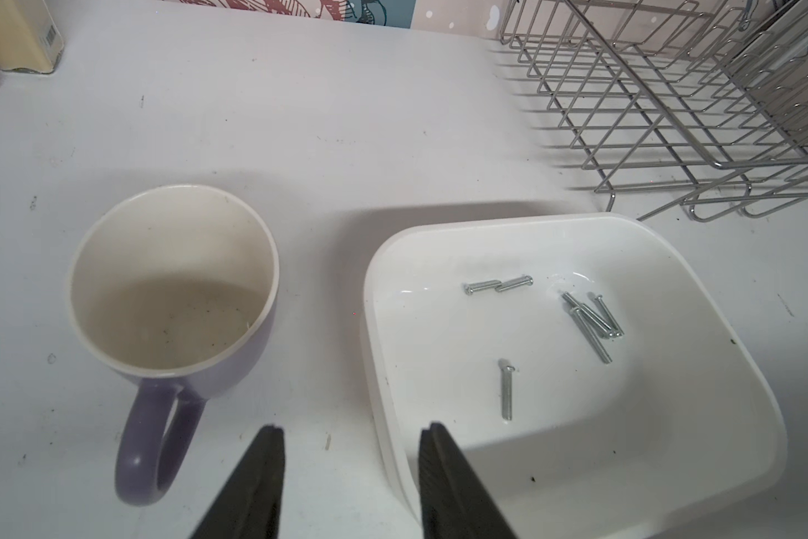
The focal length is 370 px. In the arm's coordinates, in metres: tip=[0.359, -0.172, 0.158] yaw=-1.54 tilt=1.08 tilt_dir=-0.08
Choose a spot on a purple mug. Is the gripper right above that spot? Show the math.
Purple mug: pixel (173, 273)
Where the gripper would land: (301, 470)
Offset right in the picture ≈ -0.085 m
Offset up in the picture ≈ 0.089 m
Picture right, in the arm's axes = (cos(yaw), sin(yaw)) = (cos(-1.54), sin(-1.54)) = (0.031, -1.000)
Picture up, in the arm's axes = (-sin(yaw), cos(yaw)) = (1.000, 0.031)
Move = offset right · picture right + offset up · picture up = -0.085 · (0.031, -1.000) + 0.089 · (1.000, 0.031) = (0.086, 0.088) m
Goal = tip + move = (0.359, -0.172) + (0.086, 0.088) = (0.445, -0.084) m
Distance to move = √(0.086² + 0.088²) = 0.123 m
Lined up (within 0.02 m)? 0.123 ≥ 0.02, so no
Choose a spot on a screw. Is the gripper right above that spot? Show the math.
Screw: pixel (598, 322)
Where the gripper would land: (301, 470)
Offset right in the picture ≈ 0.230 m
Offset up in the picture ≈ 0.097 m
Picture right, in the arm's axes = (cos(yaw), sin(yaw)) = (cos(-1.54), sin(-1.54)) = (0.031, -1.000)
Picture up, in the arm's axes = (-sin(yaw), cos(yaw)) = (1.000, 0.031)
Move = offset right · picture right + offset up · picture up = 0.230 · (0.031, -1.000) + 0.097 · (1.000, 0.031) = (0.104, -0.227) m
Goal = tip + move = (0.359, -0.172) + (0.104, -0.227) = (0.463, -0.399) m
Distance to move = √(0.104² + (-0.227)²) = 0.250 m
Lined up (within 0.02 m)? 0.250 ≥ 0.02, so no
